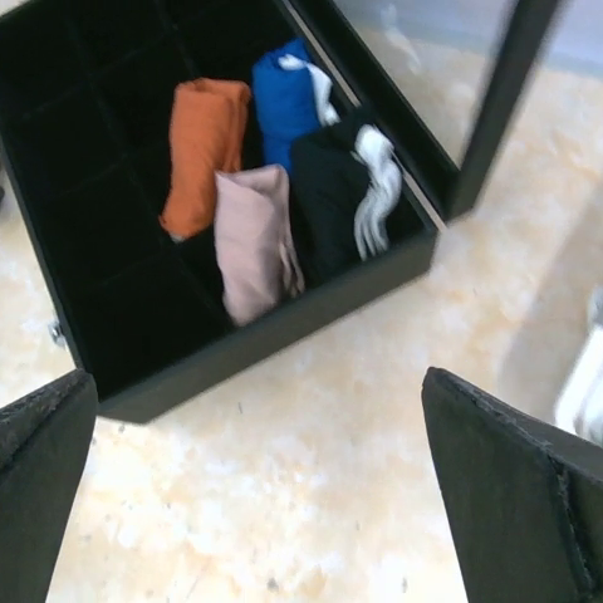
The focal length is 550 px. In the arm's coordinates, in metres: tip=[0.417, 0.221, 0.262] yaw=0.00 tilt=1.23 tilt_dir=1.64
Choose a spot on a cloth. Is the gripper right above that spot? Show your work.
Cloth: at (209, 116)
Where the gripper would land: (327, 455)
Offset right in the picture ≈ -0.067 m
Offset up in the picture ≈ 0.219 m
Picture right, in the arm's axes = (cos(yaw), sin(yaw)) = (cos(0.00), sin(0.00)) = (1.000, 0.000)
Picture up, in the arm's axes = (-sin(yaw), cos(yaw)) = (0.000, 1.000)
Move = offset right × picture right + offset up × picture up = -0.067 × (1.000, 0.000) + 0.219 × (0.000, 1.000) = (-0.067, 0.219) m
Target = tip + move = (0.417, 0.221) + (-0.067, 0.219) = (0.350, 0.440) m
Length of the move = √((-0.067)² + 0.219²) = 0.229 m
Lined up (within 0.02 m)? 0.229 ≥ 0.02, so no
